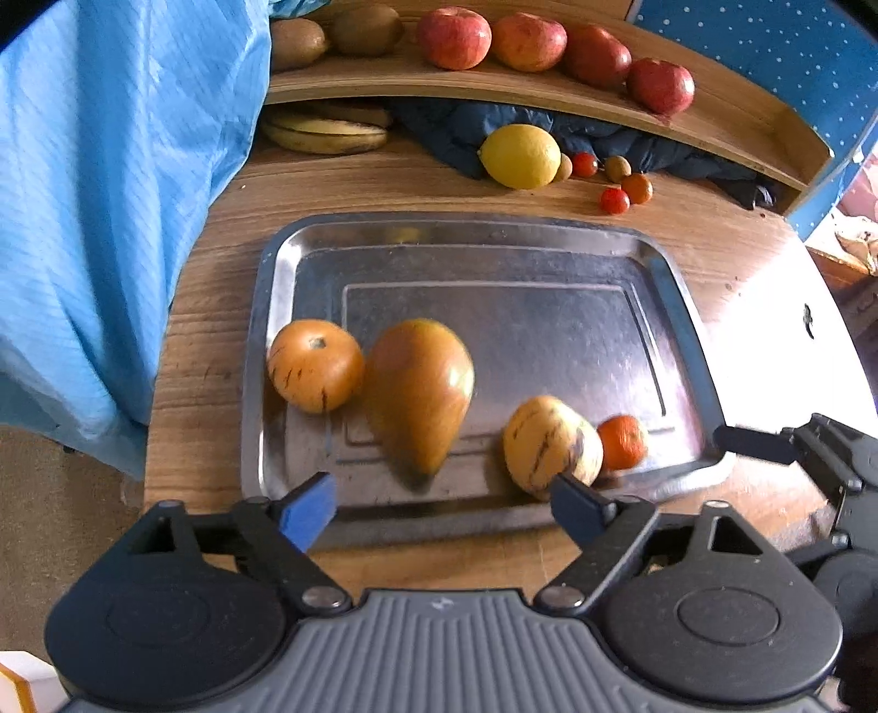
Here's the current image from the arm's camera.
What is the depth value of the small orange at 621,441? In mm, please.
~200 mm.
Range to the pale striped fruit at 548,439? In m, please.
~0.175 m.
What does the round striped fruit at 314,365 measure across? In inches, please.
~1.9 in.
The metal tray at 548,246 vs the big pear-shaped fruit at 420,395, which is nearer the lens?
The big pear-shaped fruit.
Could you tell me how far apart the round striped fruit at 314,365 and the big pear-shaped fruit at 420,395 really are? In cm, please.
~5.2 cm.
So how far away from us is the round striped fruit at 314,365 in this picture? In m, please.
~0.180 m.
